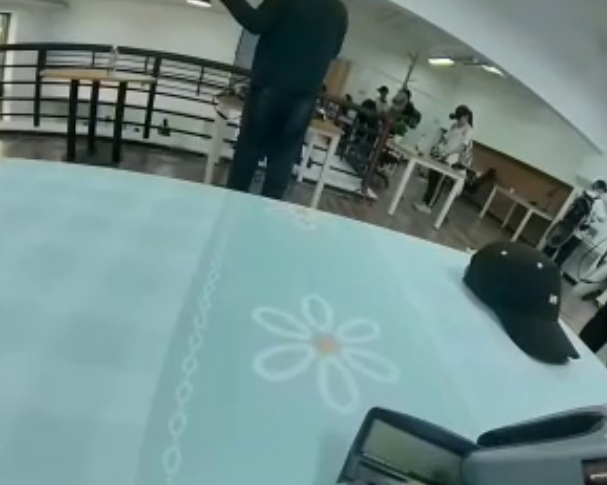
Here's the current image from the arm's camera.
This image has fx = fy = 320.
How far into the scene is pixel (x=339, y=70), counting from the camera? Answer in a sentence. The range from the camera to pixel (x=339, y=70) is 742.3 cm.
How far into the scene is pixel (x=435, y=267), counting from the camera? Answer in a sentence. The range from the camera to pixel (x=435, y=267) is 55.6 cm.
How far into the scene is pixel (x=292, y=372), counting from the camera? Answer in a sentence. The range from the camera to pixel (x=292, y=372) is 25.0 cm.
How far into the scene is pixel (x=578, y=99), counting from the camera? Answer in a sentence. The range from the camera to pixel (x=578, y=99) is 338.4 cm.
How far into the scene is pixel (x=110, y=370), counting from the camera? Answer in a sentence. The range from the camera to pixel (x=110, y=370) is 21.0 cm.
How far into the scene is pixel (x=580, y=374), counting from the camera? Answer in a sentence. The range from the camera to pixel (x=580, y=374) is 35.5 cm.
